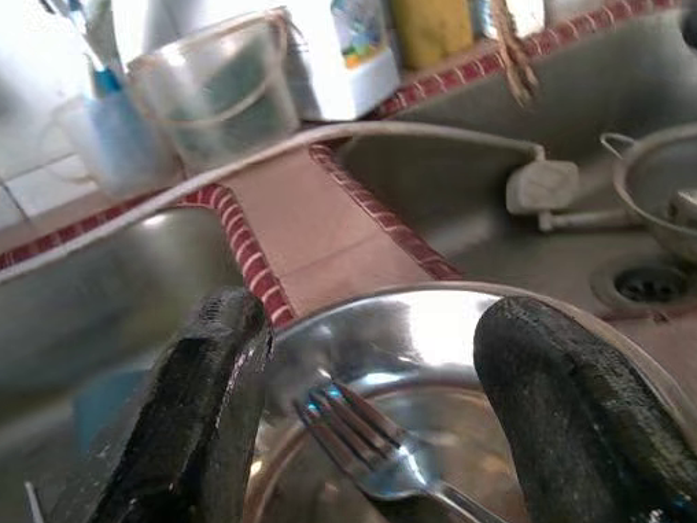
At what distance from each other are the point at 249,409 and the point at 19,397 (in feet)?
1.495

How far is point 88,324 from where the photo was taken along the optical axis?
0.445 meters

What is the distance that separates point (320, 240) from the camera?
30.0cm

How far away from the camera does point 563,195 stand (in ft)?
1.656

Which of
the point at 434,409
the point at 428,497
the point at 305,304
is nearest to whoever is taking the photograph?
the point at 428,497

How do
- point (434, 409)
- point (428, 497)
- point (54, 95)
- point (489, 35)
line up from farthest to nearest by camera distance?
point (489, 35)
point (54, 95)
point (434, 409)
point (428, 497)

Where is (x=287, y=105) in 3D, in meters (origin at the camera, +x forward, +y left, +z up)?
(0.412, 0.046, 0.116)

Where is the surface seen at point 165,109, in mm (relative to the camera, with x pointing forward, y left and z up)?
(386, 129, 107)

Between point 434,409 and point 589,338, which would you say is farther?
point 434,409

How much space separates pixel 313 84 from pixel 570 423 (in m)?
0.398

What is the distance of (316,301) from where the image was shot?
0.255 m

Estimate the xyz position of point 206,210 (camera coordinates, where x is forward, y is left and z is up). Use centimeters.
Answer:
(40.9, 10.6, 3.8)

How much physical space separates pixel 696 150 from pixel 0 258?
57.2 cm

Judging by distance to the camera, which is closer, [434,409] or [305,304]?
[434,409]

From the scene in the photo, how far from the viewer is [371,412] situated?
0.183 meters

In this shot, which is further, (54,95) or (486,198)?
(486,198)

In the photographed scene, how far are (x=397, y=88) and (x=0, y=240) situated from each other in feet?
1.169

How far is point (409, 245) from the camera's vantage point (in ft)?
0.900

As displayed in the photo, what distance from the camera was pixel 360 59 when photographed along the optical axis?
0.423 meters

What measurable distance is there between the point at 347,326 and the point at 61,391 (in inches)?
14.54

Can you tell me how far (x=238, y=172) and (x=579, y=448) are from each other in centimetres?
38.0

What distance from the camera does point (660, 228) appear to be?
0.399m

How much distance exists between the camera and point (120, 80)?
16.11 inches
